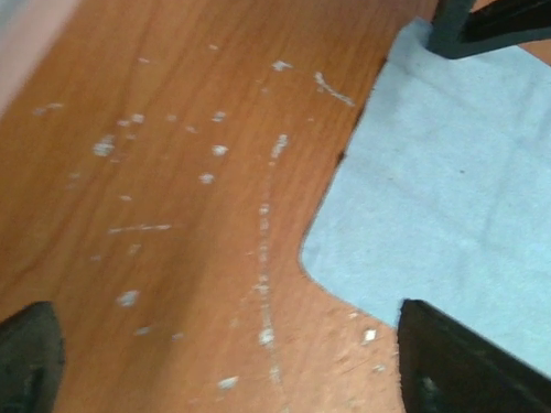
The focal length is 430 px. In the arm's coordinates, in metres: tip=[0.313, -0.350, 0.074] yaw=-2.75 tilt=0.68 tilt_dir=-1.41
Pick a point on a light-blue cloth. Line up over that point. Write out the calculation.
Light-blue cloth: pixel (449, 209)
Going straight down, the gripper lands at: (196, 306)
Offset right in the image ≈ 0.105 m
Offset up in the image ≈ 0.037 m
Image right, in the arm's axes = (cos(yaw), sin(yaw)) = (cos(-2.75), sin(-2.75)) = (-0.924, -0.382)
Image up, in the arm's axes = (-sin(yaw), cos(yaw)) = (0.382, -0.924)
Move = offset right × image right + offset up × image up = 0.105 × (-0.924, -0.382) + 0.037 × (0.382, -0.924) = (-0.083, -0.074) m
Target = tip + move = (0.313, -0.350) + (-0.083, -0.074) = (0.230, -0.424) m
Length of the move = √((-0.083)² + (-0.074)²) = 0.111 m
Lined up to begin with (within 0.02 m)? 0.111 ≥ 0.02, so no
